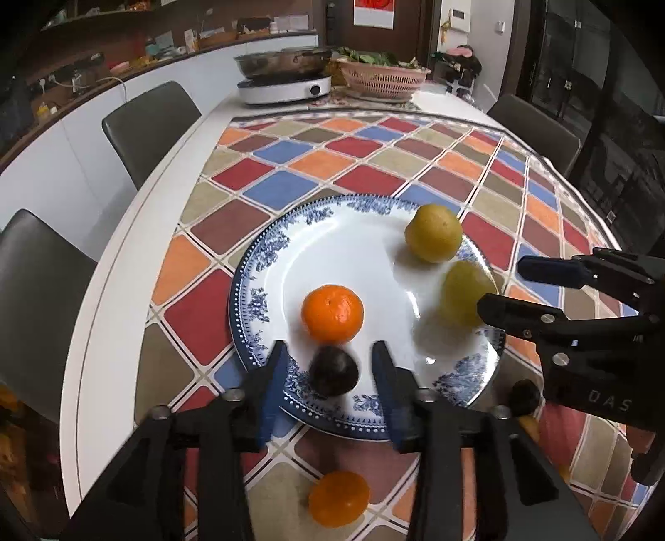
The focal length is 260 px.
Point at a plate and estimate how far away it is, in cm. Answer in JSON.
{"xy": [347, 241], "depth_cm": 22.4}
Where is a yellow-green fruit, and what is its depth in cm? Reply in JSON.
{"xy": [432, 235], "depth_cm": 18.0}
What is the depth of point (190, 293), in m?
0.198
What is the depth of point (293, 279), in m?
0.200
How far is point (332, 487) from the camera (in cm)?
10.0
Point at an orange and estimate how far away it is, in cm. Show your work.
Position in the image: (333, 312)
Edge pixels: (301, 314), (363, 314)
Size in pixels = 363 - 301 = 62 px
True size ~ 3.8 cm
Depth = focal length * true size / size in pixels = 260 * 3.8 / 62 = 15.9 cm
